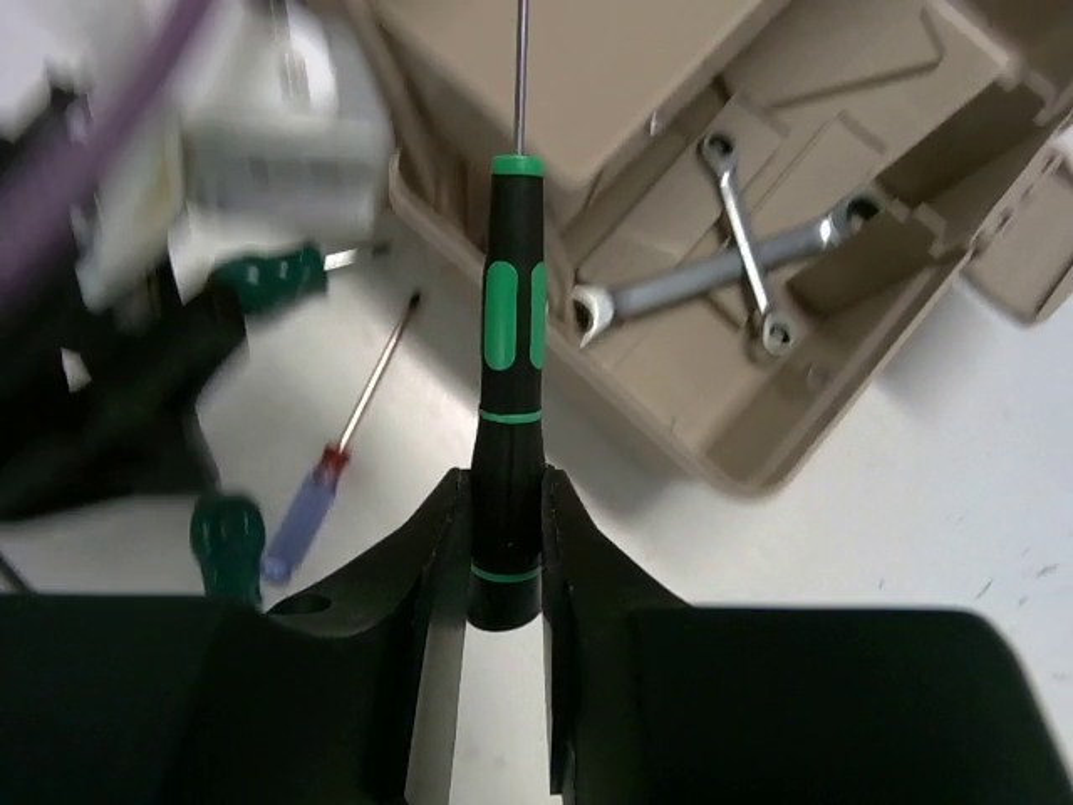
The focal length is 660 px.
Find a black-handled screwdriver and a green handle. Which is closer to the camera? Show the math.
Black-handled screwdriver: pixel (508, 451), depth: about 13.5 cm
Green handle: pixel (265, 280), depth: about 33.7 cm
Compare the depths: 13.5 < 33.7
Closer: black-handled screwdriver
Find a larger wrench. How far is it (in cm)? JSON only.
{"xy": [601, 306], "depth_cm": 35.8}
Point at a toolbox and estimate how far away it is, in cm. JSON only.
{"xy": [933, 104], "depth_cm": 43.1}
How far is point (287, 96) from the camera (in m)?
0.127
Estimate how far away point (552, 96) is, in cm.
22.4
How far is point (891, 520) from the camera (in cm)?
38.0
